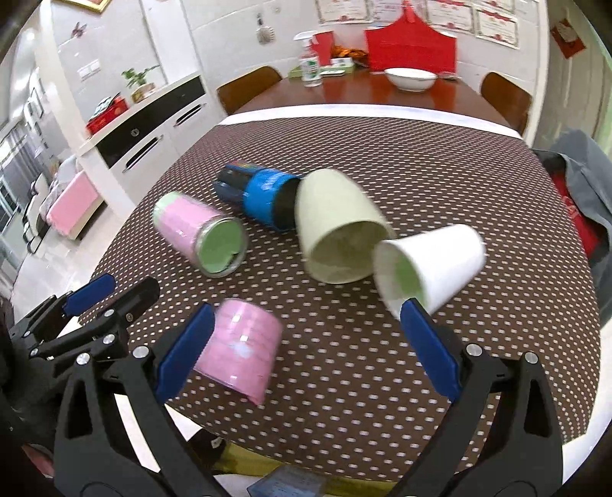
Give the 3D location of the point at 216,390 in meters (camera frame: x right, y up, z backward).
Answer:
(-0.082, -0.142, -0.170)

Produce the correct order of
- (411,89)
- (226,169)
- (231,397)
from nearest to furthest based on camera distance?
(231,397) → (226,169) → (411,89)

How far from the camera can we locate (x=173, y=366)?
66 millimetres

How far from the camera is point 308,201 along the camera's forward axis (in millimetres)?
215

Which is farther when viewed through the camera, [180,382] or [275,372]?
[275,372]

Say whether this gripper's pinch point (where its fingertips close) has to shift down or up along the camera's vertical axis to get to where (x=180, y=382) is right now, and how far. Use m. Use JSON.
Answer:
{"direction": "down", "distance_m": 0.020}

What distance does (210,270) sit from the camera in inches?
9.13

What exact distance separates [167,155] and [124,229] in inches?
39.73

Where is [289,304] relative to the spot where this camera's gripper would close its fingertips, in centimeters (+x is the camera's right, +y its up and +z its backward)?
(-1.8, -3.0, -9.3)

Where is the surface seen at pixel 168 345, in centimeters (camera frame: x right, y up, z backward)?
(-5.2, -4.1, -7.1)

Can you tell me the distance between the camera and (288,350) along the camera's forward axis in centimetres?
19.2

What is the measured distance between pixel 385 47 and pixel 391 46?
2.9 centimetres

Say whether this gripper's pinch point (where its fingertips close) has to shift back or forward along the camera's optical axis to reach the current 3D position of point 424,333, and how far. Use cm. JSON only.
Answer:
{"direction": "back", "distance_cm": 4.5}

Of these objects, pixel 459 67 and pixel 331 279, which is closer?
pixel 331 279

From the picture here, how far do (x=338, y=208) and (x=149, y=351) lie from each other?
16.0 cm

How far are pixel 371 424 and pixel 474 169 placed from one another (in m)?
0.371

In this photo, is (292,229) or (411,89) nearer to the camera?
(292,229)

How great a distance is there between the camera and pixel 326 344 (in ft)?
0.624

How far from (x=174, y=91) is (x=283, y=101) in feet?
3.151

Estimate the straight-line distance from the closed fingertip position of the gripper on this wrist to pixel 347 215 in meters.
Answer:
0.076

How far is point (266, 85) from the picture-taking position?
0.905 meters

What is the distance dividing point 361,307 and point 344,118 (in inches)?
16.55

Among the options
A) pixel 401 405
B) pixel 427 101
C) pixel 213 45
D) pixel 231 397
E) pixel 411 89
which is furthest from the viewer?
pixel 213 45

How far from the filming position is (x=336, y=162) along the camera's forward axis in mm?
361

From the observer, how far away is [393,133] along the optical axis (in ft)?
1.304

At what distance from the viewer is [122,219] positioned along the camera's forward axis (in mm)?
1215

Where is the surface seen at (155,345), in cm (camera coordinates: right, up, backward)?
(-5.7, -4.2, -6.9)
